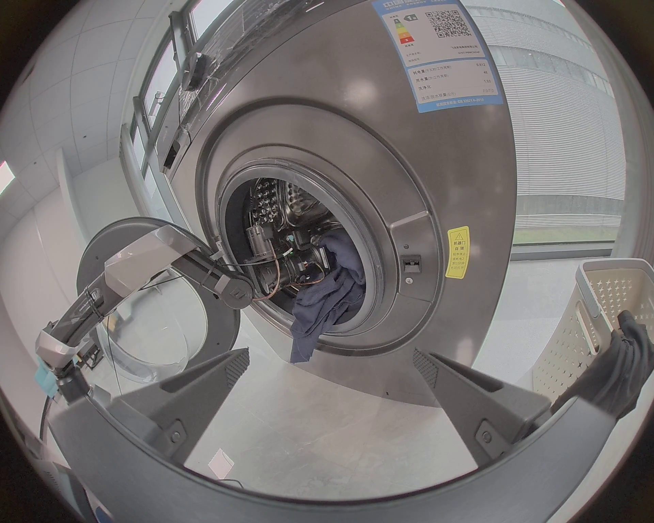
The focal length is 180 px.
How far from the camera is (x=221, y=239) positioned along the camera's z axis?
33.3 centimetres

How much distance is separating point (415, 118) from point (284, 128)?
5.03 inches

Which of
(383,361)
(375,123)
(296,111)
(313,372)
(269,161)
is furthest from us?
(313,372)

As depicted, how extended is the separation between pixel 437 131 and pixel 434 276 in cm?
13.5

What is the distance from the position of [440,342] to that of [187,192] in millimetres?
534

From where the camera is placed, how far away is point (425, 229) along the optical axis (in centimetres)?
14.8

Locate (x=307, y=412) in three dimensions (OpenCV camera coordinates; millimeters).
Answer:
(-62, 470, 444)

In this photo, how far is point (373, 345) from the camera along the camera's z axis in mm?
295

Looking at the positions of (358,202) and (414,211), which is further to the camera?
(358,202)

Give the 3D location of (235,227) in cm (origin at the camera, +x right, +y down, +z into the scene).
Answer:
(-18.7, -6.9, 33.3)

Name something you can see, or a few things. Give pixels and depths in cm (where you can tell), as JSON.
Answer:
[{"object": "port", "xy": [273, 198]}, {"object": "navy garment", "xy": [327, 300], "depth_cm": 31.3}, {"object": "laundry basket", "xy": [566, 341]}, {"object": "washing machine", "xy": [382, 137], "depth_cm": 12.1}]

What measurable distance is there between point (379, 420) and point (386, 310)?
400 millimetres

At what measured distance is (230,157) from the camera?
21.2 centimetres

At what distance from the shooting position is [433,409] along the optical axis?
13.35 inches

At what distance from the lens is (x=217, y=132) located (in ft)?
0.614

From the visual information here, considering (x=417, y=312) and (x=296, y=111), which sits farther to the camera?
(x=417, y=312)

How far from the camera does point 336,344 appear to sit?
35.4 cm

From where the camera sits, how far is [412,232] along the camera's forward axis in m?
0.158
